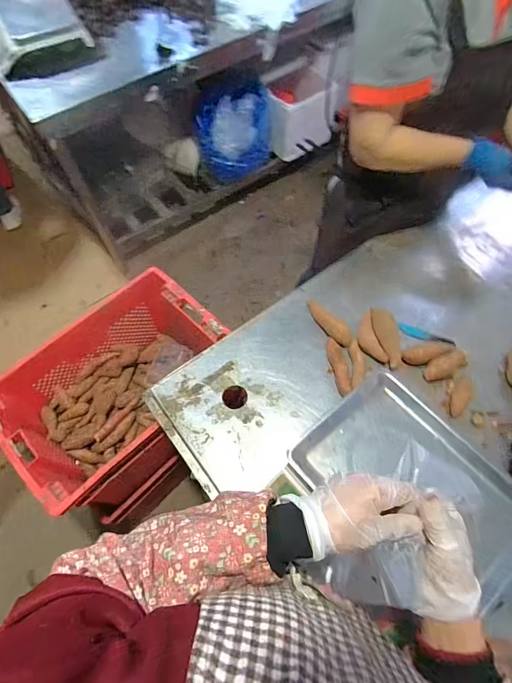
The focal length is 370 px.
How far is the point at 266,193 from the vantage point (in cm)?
204.1

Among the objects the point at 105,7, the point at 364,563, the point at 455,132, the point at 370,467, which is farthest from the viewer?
the point at 105,7

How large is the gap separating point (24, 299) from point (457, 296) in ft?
6.04

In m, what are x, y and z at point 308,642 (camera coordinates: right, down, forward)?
(0.038, 0.218, 0.253)

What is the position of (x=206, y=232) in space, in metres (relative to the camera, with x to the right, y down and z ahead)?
(-0.267, -0.569, 2.036)

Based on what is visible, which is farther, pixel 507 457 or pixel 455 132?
pixel 455 132

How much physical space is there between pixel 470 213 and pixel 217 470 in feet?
2.86

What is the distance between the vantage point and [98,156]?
166.4cm

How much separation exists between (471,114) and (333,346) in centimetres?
50.9

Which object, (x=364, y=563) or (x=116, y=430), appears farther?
(x=116, y=430)

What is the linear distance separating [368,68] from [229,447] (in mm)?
719

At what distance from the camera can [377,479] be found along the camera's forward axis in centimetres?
35.9

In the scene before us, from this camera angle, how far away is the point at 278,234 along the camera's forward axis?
2.07 m

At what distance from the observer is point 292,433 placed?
0.70 meters

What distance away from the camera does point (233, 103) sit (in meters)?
1.77

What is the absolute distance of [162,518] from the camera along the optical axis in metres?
0.39

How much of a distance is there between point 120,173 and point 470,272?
1.53m

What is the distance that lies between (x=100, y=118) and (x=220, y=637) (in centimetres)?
186.1

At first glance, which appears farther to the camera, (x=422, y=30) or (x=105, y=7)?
(x=105, y=7)

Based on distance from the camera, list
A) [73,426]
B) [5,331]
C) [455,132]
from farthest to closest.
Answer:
[5,331], [73,426], [455,132]

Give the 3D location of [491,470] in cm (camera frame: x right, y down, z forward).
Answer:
(37.1, 20.6, 58.3)

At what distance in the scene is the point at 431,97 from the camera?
0.72 metres

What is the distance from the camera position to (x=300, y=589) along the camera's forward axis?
13.22 inches
